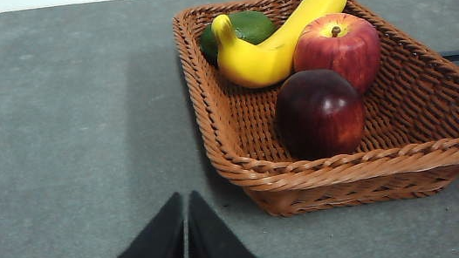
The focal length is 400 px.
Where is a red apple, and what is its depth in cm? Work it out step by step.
Location: (336, 49)
Endpoints: (301, 35), (380, 63)
Size in the image = √((380 − 301)² + (63 − 35)²) = 84 px
Actual size ≈ 6.7 cm
Depth = focal length × actual size ÷ size in the image = 400 × 6.7 ÷ 84 = 31.9 cm
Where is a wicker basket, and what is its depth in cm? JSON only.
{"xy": [310, 174], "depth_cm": 21.0}
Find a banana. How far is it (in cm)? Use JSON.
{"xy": [277, 37], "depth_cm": 37.9}
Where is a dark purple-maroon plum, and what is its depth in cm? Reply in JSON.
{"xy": [319, 114], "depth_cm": 26.2}
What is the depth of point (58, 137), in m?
0.36
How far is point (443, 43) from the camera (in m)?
0.46
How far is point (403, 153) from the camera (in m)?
0.22
